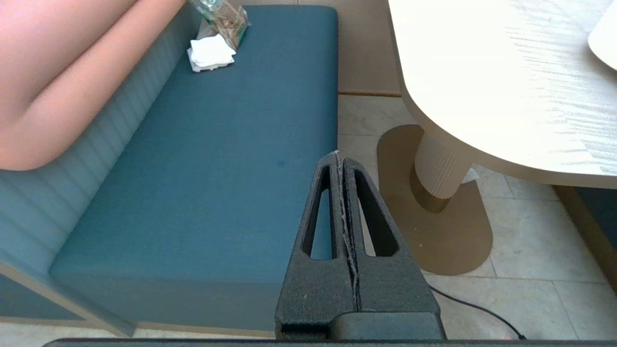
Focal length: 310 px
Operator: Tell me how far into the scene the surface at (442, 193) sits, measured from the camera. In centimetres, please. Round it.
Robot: 105 cm
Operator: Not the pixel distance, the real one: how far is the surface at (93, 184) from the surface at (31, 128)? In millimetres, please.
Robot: 204 mm
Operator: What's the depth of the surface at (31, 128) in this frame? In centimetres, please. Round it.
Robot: 52 cm
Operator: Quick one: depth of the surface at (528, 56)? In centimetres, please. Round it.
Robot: 47 cm
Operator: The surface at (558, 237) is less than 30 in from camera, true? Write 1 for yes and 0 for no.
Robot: 0
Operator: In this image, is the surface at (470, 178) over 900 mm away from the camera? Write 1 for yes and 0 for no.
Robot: 1
